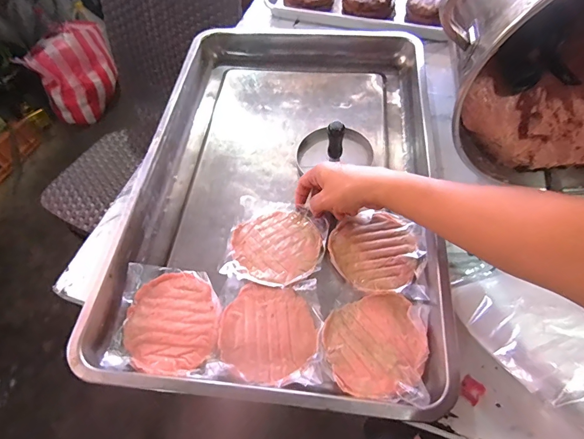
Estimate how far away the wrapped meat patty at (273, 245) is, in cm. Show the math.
Opposite edges: (227, 245), (324, 245)
Real size ≈ 12.4 cm
Size in the image = 324 − 227 = 97 px
Focal length ≈ 370 px
Distance from the camera = focal length × real size / size in the image = 370 × 12.4 / 97 = 47.3 cm
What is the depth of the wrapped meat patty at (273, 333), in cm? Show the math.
Opposite edges: (267, 286), (268, 385)
Real size ≈ 10.9 cm
Size in the image = √((268 − 267)² + (385 − 286)²) = 99 px
Distance from the camera = focal length × real size / size in the image = 370 × 10.9 / 99 = 40.7 cm
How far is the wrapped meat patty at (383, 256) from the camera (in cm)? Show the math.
Opposite edges: (328, 251), (425, 251)
Real size ≈ 11.9 cm
Size in the image = 425 − 328 = 97 px
Distance from the camera = focal length × real size / size in the image = 370 × 11.9 / 97 = 45.4 cm
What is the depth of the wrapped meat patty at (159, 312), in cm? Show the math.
Opposite edges: (119, 315), (216, 328)
Real size ≈ 11.1 cm
Size in the image = √((216 − 119)² + (328 − 315)²) = 98 px
Distance from the camera = focal length × real size / size in the image = 370 × 11.1 / 98 = 41.9 cm
